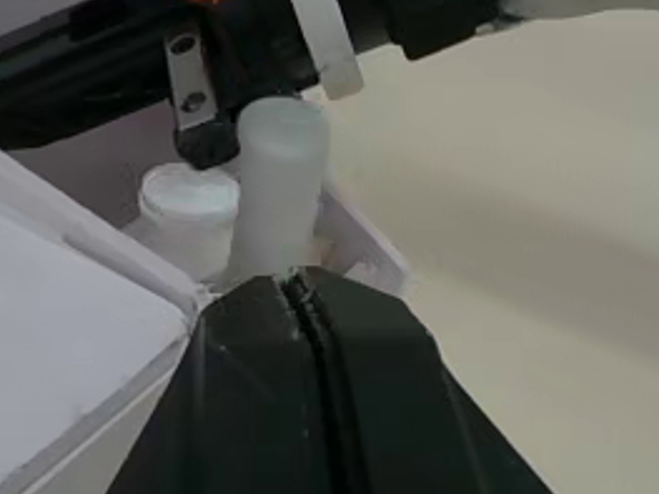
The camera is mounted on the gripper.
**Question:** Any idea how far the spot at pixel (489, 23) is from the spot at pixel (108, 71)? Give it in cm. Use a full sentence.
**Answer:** The actual distance between the spot at pixel (489, 23) and the spot at pixel (108, 71) is close to 10.1cm.

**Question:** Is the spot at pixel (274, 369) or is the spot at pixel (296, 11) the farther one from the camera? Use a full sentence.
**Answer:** Of the spot at pixel (274, 369) and the spot at pixel (296, 11), the one with the larger depth is the spot at pixel (296, 11).

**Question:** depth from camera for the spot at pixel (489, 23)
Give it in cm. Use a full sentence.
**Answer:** From the viewpoint of this photo, the spot at pixel (489, 23) is 26.4cm away.

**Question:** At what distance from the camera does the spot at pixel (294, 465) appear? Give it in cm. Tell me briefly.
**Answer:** The depth at the spot at pixel (294, 465) is 6.8cm.

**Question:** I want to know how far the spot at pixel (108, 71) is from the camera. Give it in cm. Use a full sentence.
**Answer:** The spot at pixel (108, 71) lies at roughly 25.4cm from the camera.

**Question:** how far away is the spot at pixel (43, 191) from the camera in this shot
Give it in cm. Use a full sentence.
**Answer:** The distance from the camera to the spot at pixel (43, 191) is 19.2cm.

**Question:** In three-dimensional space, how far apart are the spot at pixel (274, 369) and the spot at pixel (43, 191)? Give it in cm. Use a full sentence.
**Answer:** Between the spot at pixel (274, 369) and the spot at pixel (43, 191), the distance is 12.9cm.

